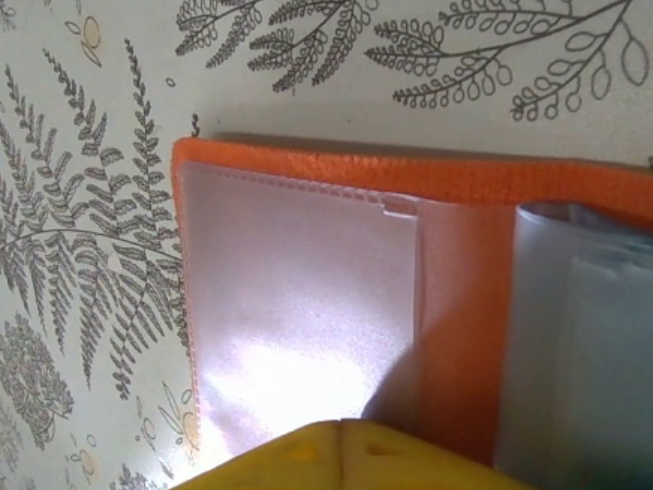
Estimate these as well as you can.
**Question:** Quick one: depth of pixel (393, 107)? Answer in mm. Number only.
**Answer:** 85

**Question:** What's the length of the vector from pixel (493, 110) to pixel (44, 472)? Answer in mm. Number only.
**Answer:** 241

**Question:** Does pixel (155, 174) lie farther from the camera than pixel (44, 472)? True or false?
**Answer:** false

